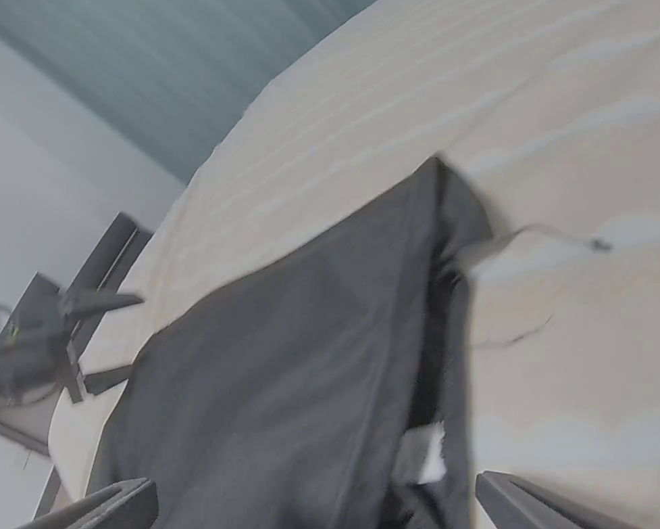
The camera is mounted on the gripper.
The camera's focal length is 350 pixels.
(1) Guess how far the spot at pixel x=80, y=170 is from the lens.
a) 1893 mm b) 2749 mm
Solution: a
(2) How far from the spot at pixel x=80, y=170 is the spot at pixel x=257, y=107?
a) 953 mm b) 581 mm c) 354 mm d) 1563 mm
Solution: d
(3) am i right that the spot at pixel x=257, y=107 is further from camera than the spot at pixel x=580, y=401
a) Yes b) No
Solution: a
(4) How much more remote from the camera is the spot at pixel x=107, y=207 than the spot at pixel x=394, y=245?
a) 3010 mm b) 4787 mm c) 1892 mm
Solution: c
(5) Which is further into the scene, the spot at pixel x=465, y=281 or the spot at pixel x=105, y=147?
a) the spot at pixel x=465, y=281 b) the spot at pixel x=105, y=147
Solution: b
